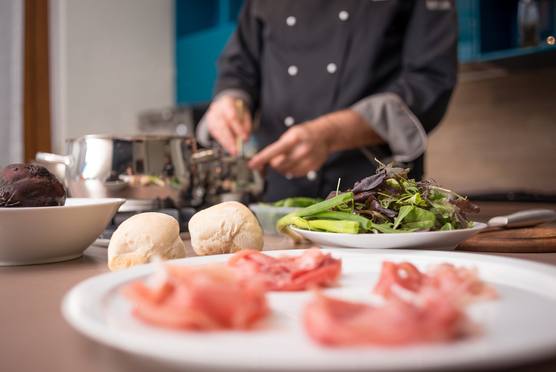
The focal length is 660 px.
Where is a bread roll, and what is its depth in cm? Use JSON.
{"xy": [144, 240], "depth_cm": 78.5}
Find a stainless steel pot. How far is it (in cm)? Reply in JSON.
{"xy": [132, 170], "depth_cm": 102.0}
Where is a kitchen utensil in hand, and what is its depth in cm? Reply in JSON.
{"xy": [241, 120], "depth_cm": 165.0}
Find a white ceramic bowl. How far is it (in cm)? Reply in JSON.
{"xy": [393, 239], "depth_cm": 78.8}
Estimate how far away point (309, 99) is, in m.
1.792
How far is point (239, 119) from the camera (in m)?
1.635
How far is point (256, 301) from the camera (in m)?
0.581
